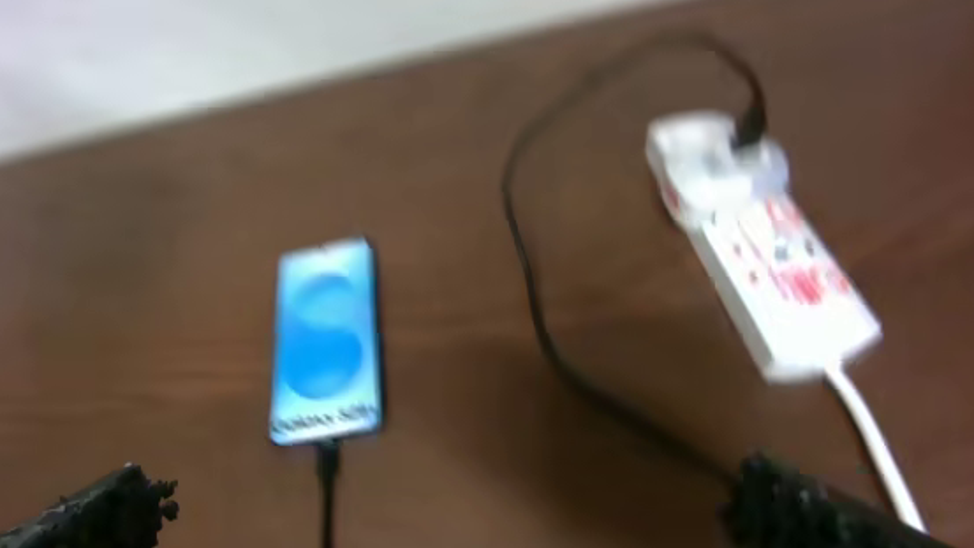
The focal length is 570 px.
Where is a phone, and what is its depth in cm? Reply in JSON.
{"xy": [324, 367], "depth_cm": 37.8}
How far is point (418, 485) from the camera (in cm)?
33.4
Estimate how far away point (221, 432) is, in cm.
38.1
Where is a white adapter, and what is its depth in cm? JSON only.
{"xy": [807, 323], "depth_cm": 31.5}
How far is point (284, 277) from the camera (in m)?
0.436
